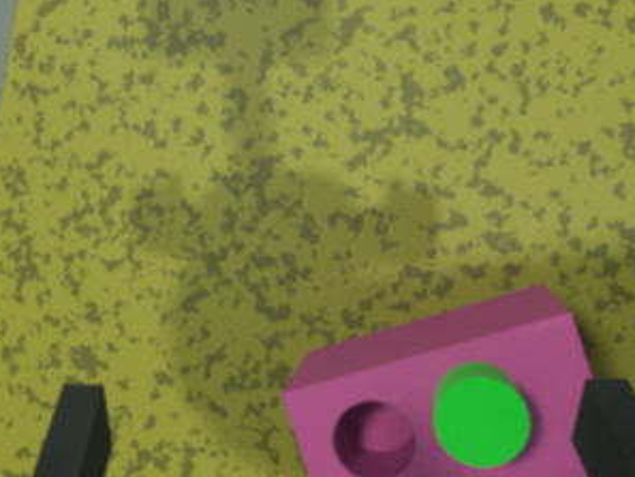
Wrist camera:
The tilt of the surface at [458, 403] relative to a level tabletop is 0 degrees.
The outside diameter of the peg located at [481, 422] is 0.026 m.
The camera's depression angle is 81 degrees.
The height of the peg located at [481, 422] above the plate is 0.019 m.
